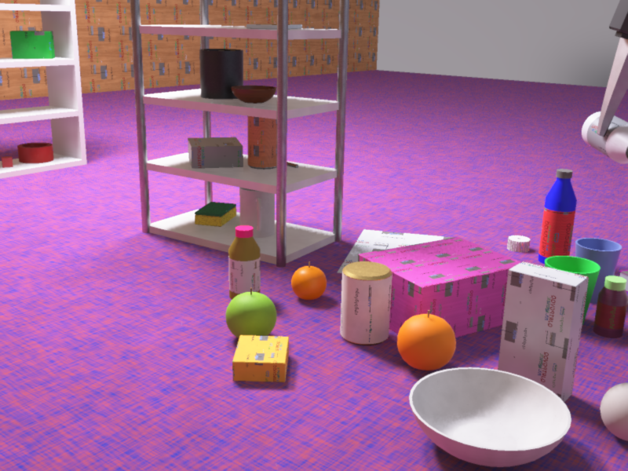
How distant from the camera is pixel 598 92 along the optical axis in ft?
16.00

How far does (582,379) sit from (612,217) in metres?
0.92

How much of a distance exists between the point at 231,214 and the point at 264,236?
0.15 meters

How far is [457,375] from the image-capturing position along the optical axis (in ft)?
2.92

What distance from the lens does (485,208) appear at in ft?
6.04

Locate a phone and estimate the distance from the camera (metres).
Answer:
(272, 26), 1.322 metres

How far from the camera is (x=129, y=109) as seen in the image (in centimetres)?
353.8

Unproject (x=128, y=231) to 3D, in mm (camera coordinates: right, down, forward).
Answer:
(-414, -10, 1587)

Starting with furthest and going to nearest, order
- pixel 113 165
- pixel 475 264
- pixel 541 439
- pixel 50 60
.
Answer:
1. pixel 113 165
2. pixel 50 60
3. pixel 475 264
4. pixel 541 439

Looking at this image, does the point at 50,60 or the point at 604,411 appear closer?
the point at 604,411

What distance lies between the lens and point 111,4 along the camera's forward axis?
4.19 meters

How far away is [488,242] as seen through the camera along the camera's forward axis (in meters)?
1.56

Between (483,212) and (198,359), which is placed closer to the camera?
(198,359)

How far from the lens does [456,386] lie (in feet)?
2.91

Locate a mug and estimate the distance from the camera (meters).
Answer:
(220,72), 1.444 meters

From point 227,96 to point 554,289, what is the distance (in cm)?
83.2

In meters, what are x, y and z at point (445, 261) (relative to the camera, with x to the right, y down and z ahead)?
(0.210, 0.042, 1.140)

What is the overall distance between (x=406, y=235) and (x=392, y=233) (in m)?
0.03

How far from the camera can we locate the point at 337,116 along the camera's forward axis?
4.820ft
